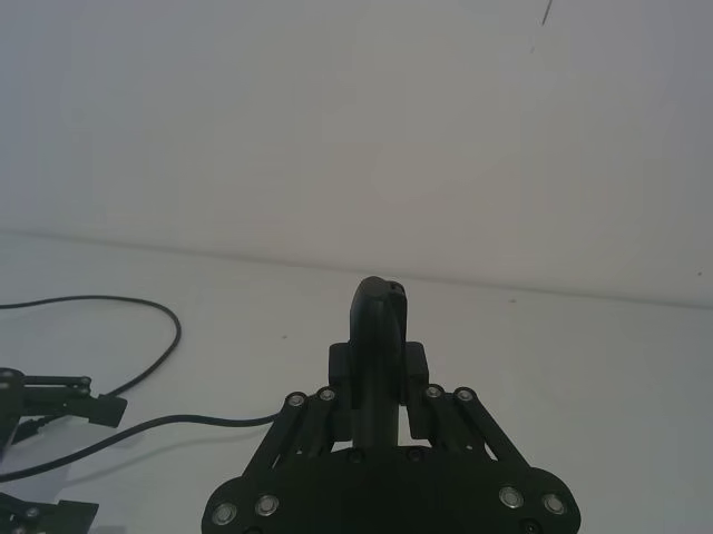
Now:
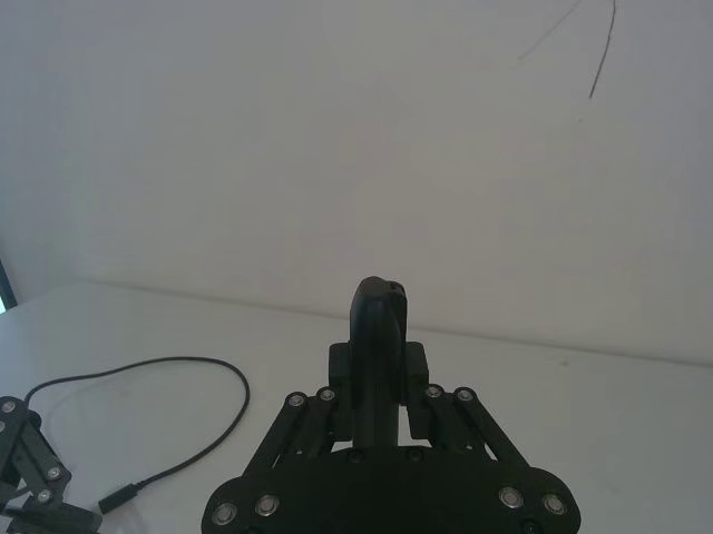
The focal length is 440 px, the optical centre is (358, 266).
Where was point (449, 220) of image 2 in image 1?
[401, 156]
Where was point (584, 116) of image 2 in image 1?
[539, 46]
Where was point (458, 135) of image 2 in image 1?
[412, 62]
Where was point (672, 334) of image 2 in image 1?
[614, 276]
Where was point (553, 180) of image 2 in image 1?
[506, 114]
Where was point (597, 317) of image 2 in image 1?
[545, 260]
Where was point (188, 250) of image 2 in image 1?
[117, 189]
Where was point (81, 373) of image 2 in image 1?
out of view
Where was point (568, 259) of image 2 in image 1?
[519, 199]
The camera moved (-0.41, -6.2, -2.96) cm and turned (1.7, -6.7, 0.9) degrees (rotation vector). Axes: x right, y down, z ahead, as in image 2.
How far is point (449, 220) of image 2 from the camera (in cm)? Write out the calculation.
In image 1: (401, 156)
Lens distortion: small
With the camera's turn undone = (401, 156) rotated by (-1.7, 6.7, -0.9) degrees = (452, 167)
Shift in y = 167 − 220 = -53 px
Pixels from centre = 167 − 266 = -99 px
Depth = (focal length × move down − pixels from centre × move ahead) / shift = (440 × (-6.2) − (-99) × (-2.96)) / (-53) = (-2728 − 293.04) / (-53) = -3021.04 / (-53) = 57.0 cm
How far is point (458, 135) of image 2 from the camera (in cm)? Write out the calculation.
In image 1: (412, 62)
Lens distortion: small
With the camera's turn undone = (412, 62) rotated by (-1.7, 6.7, -0.9) degrees = (461, 72)
Shift in y = 72 − 135 = -63 px
Pixels from centre = 72 − 266 = -194 px
Depth = (focal length × move down − pixels from centre × move ahead) / shift = (440 × (-6.2) − (-194) × (-2.96)) / (-63) = (-2728 − 574.24) / (-63) = -3302.24 / (-63) = 52.4 cm
